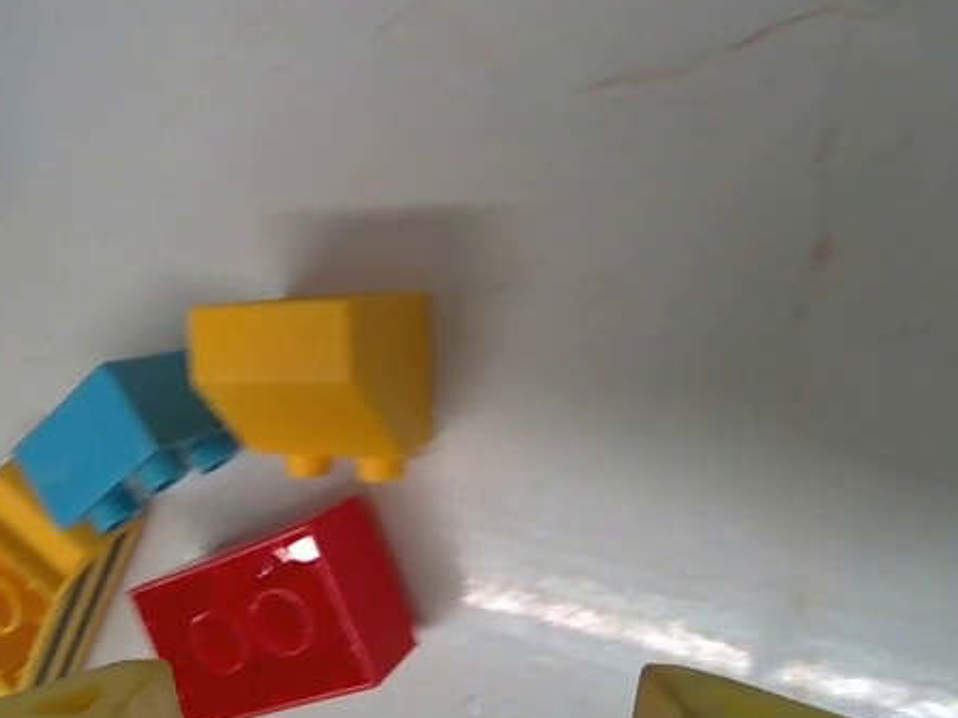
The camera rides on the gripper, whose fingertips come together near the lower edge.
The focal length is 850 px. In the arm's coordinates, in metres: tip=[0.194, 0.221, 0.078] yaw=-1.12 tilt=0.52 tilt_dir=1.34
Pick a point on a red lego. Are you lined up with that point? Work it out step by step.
Red lego: pixel (275, 611)
Where the gripper would land: (554, 538)
Offset right in the image ≈ -0.047 m
Offset up in the image ≈ -0.014 m
Image right, in the arm's axes = (cos(yaw), sin(yaw)) = (cos(-1.12), sin(-1.12)) = (0.436, -0.900)
Image up, in the arm's axes = (-sin(yaw), cos(yaw)) = (0.900, 0.436)
Move = offset right × image right + offset up × image up = -0.047 × (0.436, -0.900) + (-0.014) × (0.900, 0.436) = (-0.033, 0.036) m
New position = tip + move = (0.194, 0.221) + (-0.033, 0.036) = (0.161, 0.257) m
Length of the move = √((-0.033)² + 0.036²) = 0.049 m
Lined up (within 0.02 m)? 0.049 ≥ 0.02, so no
